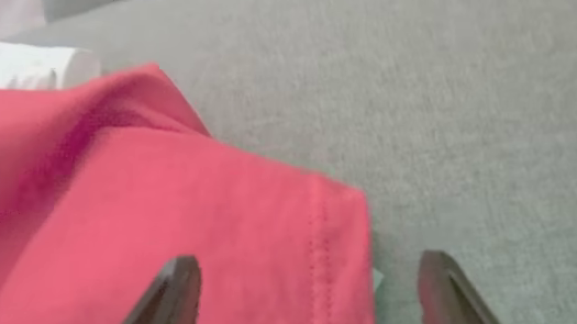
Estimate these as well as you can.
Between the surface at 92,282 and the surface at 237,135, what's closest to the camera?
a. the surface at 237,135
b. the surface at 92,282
b.
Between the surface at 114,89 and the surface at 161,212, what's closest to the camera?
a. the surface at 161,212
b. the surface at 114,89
a.
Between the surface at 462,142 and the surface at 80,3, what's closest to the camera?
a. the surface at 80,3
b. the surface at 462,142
b.
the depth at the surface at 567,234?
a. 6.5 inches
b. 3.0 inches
a.
